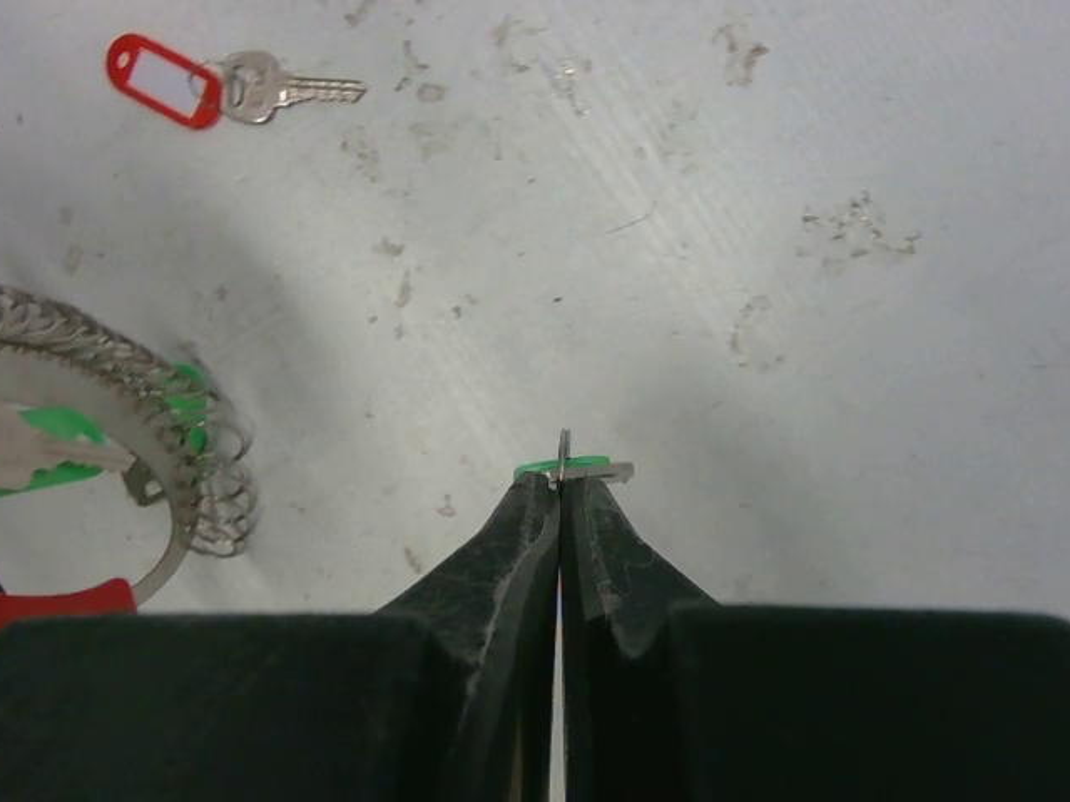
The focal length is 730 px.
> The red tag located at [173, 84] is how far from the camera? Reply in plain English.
26.2 centimetres, roughly.
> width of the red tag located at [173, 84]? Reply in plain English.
About 2.2 centimetres across.
